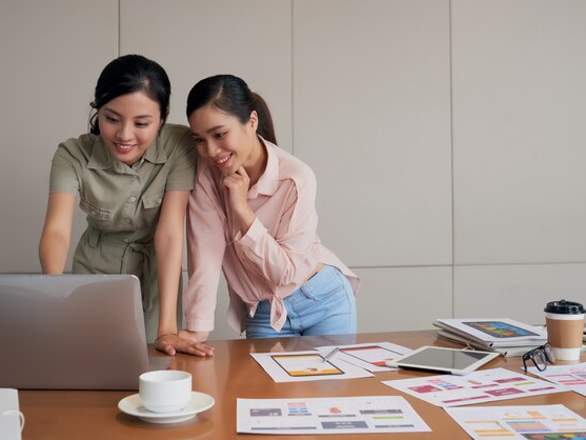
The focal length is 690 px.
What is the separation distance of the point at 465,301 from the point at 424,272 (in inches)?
11.0

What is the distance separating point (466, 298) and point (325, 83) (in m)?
1.34

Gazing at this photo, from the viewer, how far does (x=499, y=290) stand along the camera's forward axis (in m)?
3.72

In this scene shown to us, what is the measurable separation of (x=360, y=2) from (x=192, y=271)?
200 cm

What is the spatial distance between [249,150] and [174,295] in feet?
1.60

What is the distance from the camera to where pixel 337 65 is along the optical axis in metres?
3.43

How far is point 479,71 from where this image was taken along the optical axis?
365 cm

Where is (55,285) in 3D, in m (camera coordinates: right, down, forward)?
(-0.43, 0.12, 1.26)

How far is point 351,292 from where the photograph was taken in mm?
2302

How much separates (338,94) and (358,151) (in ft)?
0.98

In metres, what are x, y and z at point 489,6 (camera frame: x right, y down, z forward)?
(1.03, -1.12, 3.67)

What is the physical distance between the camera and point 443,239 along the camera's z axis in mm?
3628

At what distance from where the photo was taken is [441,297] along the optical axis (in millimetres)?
3624

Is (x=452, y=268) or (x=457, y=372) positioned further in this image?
(x=452, y=268)

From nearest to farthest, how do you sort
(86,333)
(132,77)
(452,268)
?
(86,333), (132,77), (452,268)

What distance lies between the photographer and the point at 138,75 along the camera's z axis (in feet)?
6.34

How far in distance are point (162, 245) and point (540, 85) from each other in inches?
101

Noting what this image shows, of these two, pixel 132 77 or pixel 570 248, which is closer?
pixel 132 77

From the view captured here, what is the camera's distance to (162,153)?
208 cm

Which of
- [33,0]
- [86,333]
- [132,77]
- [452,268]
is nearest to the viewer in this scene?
[86,333]

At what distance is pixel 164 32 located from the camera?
321cm

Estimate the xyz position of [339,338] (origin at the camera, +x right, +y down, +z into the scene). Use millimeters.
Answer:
(130, 332, 1948)

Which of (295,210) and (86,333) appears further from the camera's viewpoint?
(295,210)
